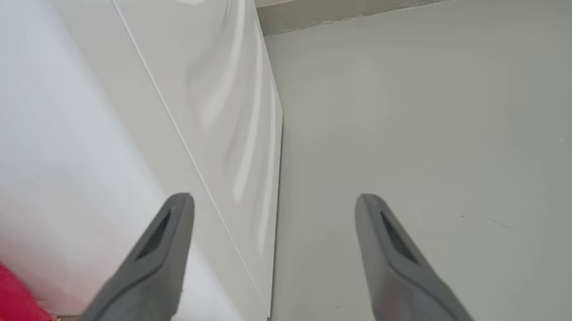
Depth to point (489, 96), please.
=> about 69.3 centimeters
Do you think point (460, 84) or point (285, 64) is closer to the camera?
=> point (460, 84)
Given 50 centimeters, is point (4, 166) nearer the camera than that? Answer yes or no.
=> yes
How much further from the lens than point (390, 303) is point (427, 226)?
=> about 44.4 centimeters
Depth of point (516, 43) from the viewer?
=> about 78.9 centimeters
